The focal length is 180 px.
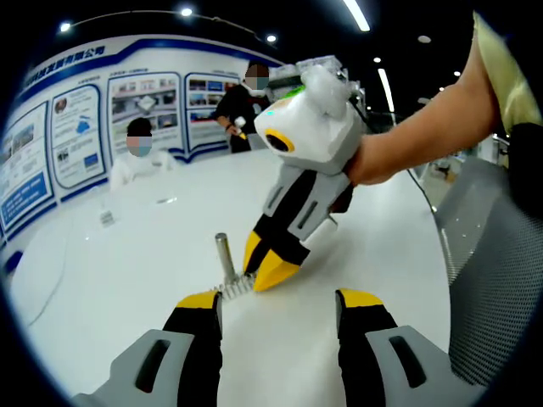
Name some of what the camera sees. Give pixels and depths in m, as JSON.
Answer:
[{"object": "pin", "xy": [225, 255], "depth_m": 0.162}]

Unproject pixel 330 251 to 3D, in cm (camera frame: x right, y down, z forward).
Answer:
(7.2, 5.7, 22.2)

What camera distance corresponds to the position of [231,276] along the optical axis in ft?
0.573

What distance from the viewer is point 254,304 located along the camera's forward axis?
0.153 m

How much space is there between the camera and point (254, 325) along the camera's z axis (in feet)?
0.432

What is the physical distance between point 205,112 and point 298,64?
60.62 inches

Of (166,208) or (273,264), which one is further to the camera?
(166,208)

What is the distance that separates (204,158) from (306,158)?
2472 mm

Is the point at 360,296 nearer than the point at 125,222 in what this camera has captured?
Yes

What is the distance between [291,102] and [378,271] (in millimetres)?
197

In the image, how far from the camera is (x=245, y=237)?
0.855ft

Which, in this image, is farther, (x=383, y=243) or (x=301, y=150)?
(x=383, y=243)

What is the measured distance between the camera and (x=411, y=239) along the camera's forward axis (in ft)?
0.726

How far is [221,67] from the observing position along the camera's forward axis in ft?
6.484

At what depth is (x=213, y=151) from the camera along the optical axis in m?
2.367

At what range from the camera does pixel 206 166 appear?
0.865 metres

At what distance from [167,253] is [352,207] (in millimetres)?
339

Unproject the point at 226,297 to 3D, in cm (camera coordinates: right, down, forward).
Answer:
(-4.8, 9.0, 16.0)
